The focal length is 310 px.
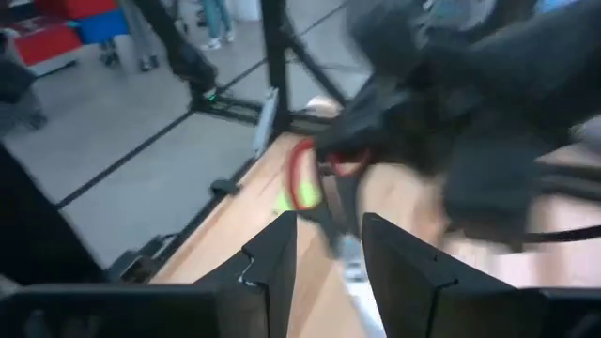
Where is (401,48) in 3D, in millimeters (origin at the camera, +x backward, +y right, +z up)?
(-123, 41, 50)

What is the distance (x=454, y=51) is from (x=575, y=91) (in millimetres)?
53

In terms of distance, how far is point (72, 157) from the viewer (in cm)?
211.8

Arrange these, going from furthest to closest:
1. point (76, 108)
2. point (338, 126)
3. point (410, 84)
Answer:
point (76, 108) → point (338, 126) → point (410, 84)

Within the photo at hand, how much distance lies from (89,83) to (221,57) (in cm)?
133.9

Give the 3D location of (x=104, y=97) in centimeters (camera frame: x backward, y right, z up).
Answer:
(-279.4, -181.6, 67.9)

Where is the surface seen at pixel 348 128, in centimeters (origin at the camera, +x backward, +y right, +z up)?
(-19.7, 3.1, 2.7)

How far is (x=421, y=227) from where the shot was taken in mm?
491

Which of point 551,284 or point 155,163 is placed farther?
point 155,163

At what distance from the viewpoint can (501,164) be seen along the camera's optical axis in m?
0.139

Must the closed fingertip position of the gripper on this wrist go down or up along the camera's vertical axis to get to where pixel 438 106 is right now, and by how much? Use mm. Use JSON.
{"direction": "up", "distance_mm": 52}

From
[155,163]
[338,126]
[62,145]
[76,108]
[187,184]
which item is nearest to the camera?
[338,126]

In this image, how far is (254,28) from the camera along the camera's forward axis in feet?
13.298

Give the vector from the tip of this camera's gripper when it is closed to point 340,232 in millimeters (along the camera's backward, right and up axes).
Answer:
(-71, 13, -18)

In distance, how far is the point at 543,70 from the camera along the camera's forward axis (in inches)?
5.27

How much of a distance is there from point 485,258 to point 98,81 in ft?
12.050

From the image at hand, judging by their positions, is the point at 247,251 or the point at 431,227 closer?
the point at 247,251

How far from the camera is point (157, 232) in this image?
62.41 inches

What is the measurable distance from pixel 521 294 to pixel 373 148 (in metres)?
0.166

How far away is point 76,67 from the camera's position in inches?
133.50

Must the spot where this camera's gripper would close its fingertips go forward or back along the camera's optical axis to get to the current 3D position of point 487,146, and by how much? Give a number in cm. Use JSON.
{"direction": "forward", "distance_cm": 3.7}

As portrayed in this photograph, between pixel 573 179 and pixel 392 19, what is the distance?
0.620 m

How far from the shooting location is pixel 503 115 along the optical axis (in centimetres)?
14.5

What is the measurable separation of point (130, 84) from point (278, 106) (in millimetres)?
2919

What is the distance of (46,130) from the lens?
240.4 centimetres

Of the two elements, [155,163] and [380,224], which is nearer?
[380,224]

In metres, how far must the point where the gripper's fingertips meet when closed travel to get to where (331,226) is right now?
0.077
